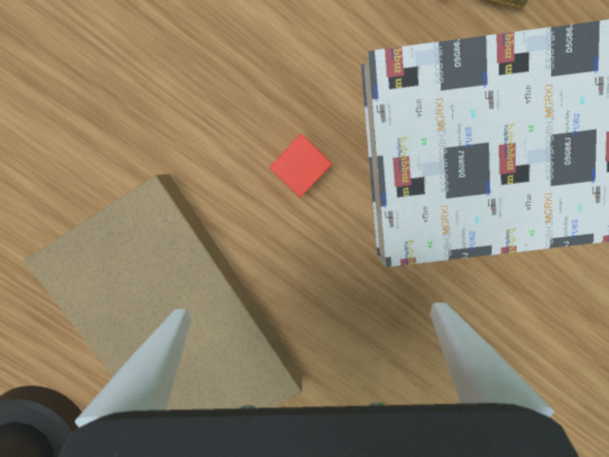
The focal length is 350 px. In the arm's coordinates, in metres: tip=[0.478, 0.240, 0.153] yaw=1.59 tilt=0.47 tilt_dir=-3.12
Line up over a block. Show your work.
Block: pixel (301, 165)
Spot straight below the gripper: (308, 244)
Offset right in the image ≈ -0.004 m
Offset up in the image ≈ 0.060 m
Image right, in the arm's axes = (cos(yaw), sin(yaw)) = (cos(1.59), sin(1.59)) = (-0.019, 1.000)
Image up, in the arm's axes = (-sin(yaw), cos(yaw)) = (-1.000, -0.019)
Move = offset right · image right + offset up · image up = -0.004 · (-0.019, 1.000) + 0.060 · (-1.000, -0.019) = (-0.060, -0.005) m
Goal = tip + move = (0.478, 0.240) + (-0.060, -0.005) = (0.418, 0.235) m
Length of the move = √((-0.060)² + (-0.005)²) = 0.060 m
Already lined up (within 0.02 m)? 0.060 ≥ 0.02, so no
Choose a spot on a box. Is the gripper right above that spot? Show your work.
Box: pixel (155, 277)
Spot straight below the gripper: (308, 244)
Offset right in the image ≈ -0.110 m
Offset up in the image ≈ -0.017 m
Image right, in the arm's axes = (cos(yaw), sin(yaw)) = (cos(1.59), sin(1.59)) = (-0.019, 1.000)
Image up, in the arm's axes = (-sin(yaw), cos(yaw)) = (-1.000, -0.019)
Move = offset right · image right + offset up · image up = -0.110 · (-0.019, 1.000) + (-0.017) · (-1.000, -0.019) = (0.019, -0.110) m
Goal = tip + move = (0.478, 0.240) + (0.019, -0.110) = (0.497, 0.130) m
Length of the move = √(0.019² + (-0.110)²) = 0.112 m
Lined up (within 0.02 m)? 0.112 ≥ 0.02, so no
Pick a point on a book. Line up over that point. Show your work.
Book: pixel (489, 144)
Spot straight below the gripper: (308, 244)
Offset right in the image ≈ 0.119 m
Offset up in the image ≈ 0.071 m
Image right, in the arm's axes = (cos(yaw), sin(yaw)) = (cos(1.59), sin(1.59)) = (-0.019, 1.000)
Image up, in the arm's axes = (-sin(yaw), cos(yaw)) = (-1.000, -0.019)
Move = offset right · image right + offset up · image up = 0.119 · (-0.019, 1.000) + 0.071 · (-1.000, -0.019) = (-0.073, 0.118) m
Goal = tip + move = (0.478, 0.240) + (-0.073, 0.118) = (0.405, 0.358) m
Length of the move = √((-0.073)² + 0.118²) = 0.139 m
Already lined up (within 0.02 m)? 0.139 ≥ 0.02, so no
